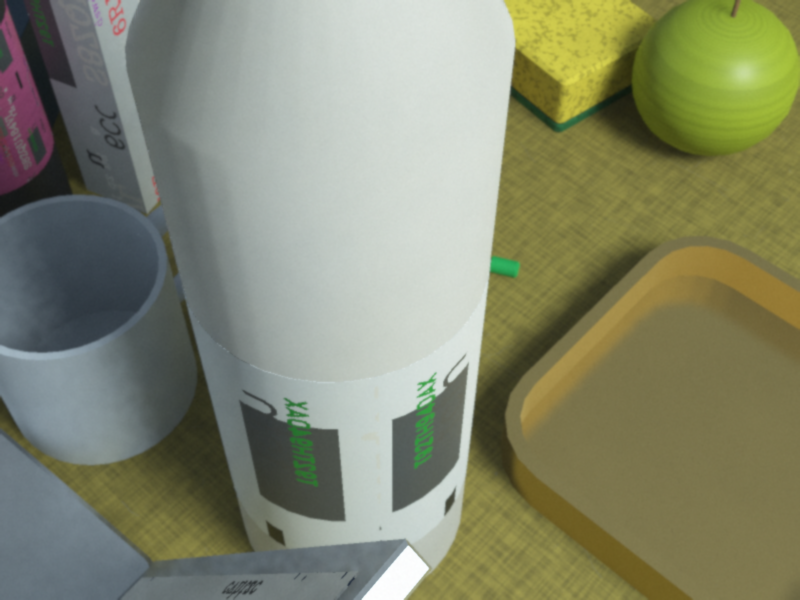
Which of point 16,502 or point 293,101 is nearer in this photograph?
point 293,101

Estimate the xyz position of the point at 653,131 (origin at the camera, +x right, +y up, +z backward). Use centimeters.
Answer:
(12.7, 8.5, -53.1)

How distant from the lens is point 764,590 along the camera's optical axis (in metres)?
0.400

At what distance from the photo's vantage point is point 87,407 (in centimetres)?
40.0

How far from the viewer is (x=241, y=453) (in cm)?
33.2

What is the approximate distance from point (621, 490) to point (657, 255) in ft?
0.362

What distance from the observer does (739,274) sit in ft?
1.572

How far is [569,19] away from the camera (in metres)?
0.553

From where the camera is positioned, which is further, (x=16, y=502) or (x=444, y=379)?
(x=16, y=502)

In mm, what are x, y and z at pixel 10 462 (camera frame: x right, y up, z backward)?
(-155, -65, -421)

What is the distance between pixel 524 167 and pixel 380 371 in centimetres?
28.4

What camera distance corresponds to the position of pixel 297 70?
205 millimetres

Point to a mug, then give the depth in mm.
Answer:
(77, 302), 466 mm

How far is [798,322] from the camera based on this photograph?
0.471 metres

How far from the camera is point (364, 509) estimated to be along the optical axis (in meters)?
0.336

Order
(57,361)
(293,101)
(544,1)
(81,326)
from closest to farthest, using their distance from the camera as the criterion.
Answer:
(293,101) < (57,361) < (81,326) < (544,1)

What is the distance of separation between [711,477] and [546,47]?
9.25 inches

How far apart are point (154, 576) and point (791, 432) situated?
263mm
